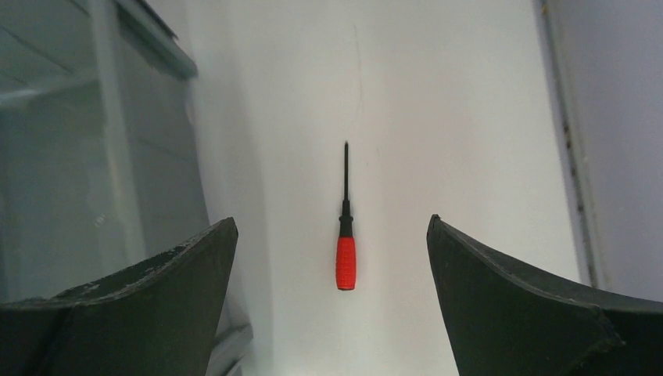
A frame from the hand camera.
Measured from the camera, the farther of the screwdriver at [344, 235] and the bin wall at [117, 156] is the screwdriver.
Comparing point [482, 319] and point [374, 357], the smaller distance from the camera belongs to point [482, 319].
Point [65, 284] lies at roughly 15.3 inches from the camera.
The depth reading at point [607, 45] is 14.8 inches.
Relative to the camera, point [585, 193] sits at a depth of 16.4 inches.
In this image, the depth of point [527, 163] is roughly 15.3 inches.
